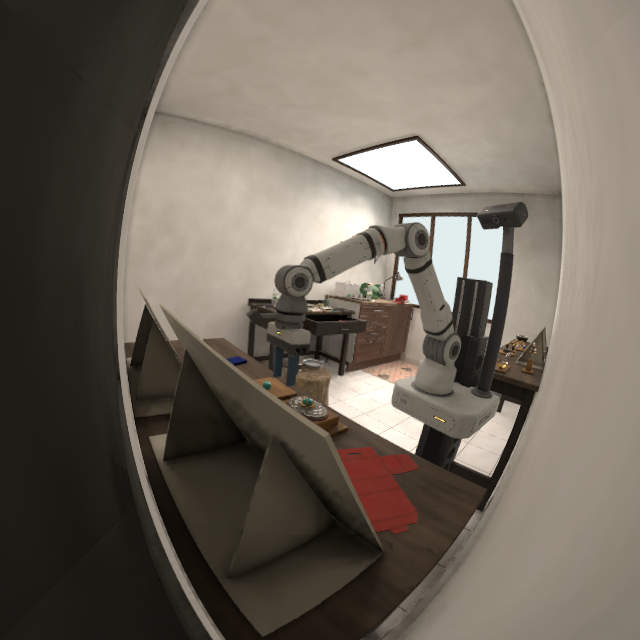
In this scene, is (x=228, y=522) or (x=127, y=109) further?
(x=127, y=109)

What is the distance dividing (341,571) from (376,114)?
262.9cm

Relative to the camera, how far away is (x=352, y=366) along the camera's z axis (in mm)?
3368

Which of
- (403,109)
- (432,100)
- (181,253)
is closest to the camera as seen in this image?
(432,100)

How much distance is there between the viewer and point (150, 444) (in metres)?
0.417

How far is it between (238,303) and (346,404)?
1.492 metres

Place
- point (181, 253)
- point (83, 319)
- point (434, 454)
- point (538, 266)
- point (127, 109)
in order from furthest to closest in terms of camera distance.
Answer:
point (538, 266) > point (181, 253) > point (434, 454) > point (127, 109) > point (83, 319)

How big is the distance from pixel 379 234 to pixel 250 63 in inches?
69.42

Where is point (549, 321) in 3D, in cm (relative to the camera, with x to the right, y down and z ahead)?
(271.1, 1.8, 244.6)

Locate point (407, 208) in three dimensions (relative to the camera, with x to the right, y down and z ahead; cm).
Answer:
(137.5, -175.2, 392.0)

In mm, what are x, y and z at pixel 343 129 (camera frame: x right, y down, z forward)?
(225, -1820, 2178)

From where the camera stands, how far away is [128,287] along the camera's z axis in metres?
2.007

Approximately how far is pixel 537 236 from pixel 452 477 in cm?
342.2

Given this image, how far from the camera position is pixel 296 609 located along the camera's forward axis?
0.570 ft

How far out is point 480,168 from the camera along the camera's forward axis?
7.680 ft

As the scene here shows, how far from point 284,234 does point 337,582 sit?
306.2 centimetres

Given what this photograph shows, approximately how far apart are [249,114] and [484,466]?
3.480m

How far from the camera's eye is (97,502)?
26.6 centimetres

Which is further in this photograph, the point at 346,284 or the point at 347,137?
the point at 346,284

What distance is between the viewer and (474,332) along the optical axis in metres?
0.944

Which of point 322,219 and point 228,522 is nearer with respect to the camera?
point 228,522

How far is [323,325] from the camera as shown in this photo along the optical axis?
2.504m

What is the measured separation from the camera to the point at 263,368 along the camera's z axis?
0.931 meters
